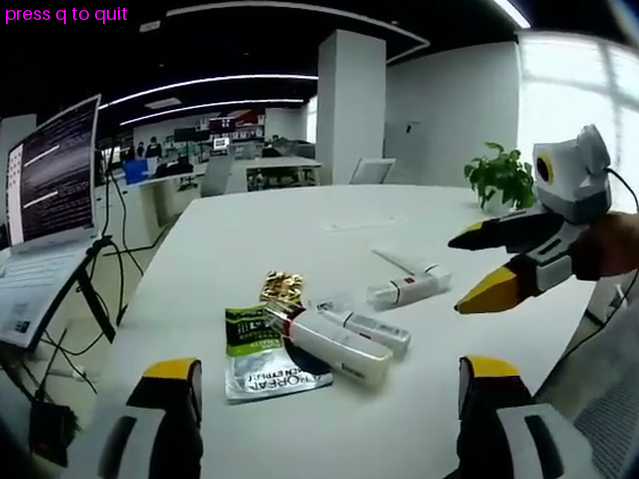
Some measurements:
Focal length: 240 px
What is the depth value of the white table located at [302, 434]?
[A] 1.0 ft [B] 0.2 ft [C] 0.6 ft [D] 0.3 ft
[C] 0.6 ft
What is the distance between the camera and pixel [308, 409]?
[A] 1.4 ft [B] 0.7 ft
[B] 0.7 ft
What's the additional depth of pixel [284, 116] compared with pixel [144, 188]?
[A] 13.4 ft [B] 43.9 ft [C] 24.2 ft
[A] 13.4 ft
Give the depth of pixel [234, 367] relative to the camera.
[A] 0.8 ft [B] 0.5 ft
[A] 0.8 ft
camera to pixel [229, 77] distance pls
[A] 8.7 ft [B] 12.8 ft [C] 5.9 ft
[B] 12.8 ft
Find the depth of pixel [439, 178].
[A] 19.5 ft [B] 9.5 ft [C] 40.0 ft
[B] 9.5 ft
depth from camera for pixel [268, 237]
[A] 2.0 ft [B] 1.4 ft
[A] 2.0 ft
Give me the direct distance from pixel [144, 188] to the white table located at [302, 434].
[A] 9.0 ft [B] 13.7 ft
[A] 9.0 ft
